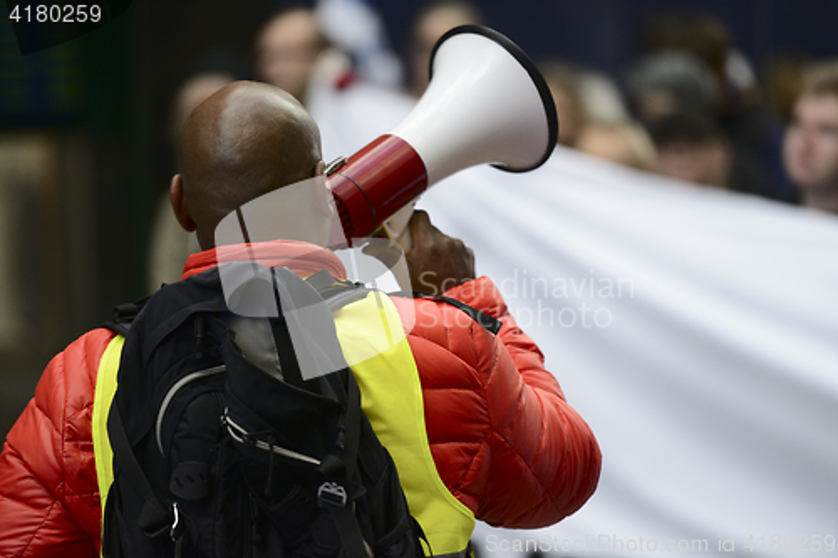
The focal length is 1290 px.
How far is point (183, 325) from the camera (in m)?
1.431
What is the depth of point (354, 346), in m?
1.479
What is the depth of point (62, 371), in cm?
153.1
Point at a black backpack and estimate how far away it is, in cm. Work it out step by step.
Position in the image: (243, 438)
Opposite edges: (113, 327), (421, 555)
Size in the image = √((421 - 113)² + (555 - 327)²) = 383 px
True size ≈ 42.0 cm
Distance from the camera = focal length × true size / size in the image = 1290 × 42.0 / 383 = 141.5 cm
